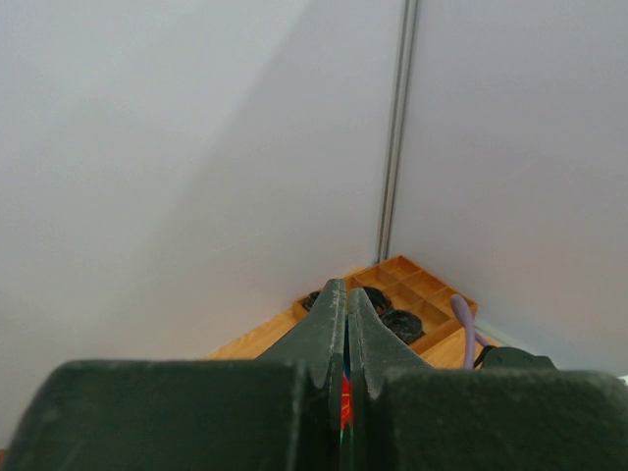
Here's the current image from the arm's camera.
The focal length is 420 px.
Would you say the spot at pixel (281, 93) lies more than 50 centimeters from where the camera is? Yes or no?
yes
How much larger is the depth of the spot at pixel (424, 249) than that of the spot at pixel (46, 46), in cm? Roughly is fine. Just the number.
57
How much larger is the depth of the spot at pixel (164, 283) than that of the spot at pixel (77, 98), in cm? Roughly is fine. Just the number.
20
